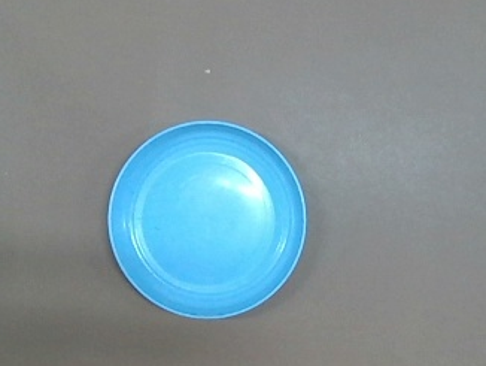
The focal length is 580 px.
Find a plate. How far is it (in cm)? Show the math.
Position in the image: (207, 202)
Endpoints: (108, 219), (306, 219)
Apparent span = 306 - 108 = 198 px
Real span ≈ 19.9 cm
Distance = focal length · real span / apparent span = 580 · 19.9 / 198 = 58.3 cm
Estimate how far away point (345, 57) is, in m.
0.60
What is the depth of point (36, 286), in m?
0.60
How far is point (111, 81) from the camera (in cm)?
59.0
